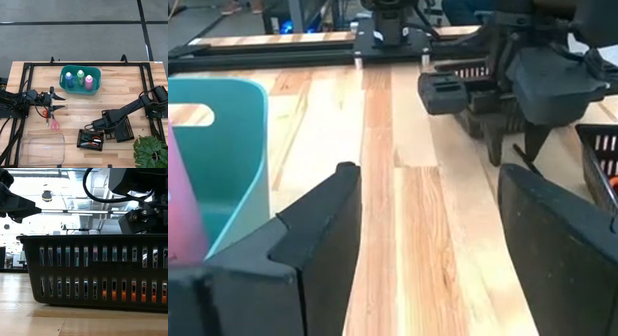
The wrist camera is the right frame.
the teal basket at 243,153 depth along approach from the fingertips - 21.3 cm
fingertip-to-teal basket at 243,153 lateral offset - 14.0 cm to the left
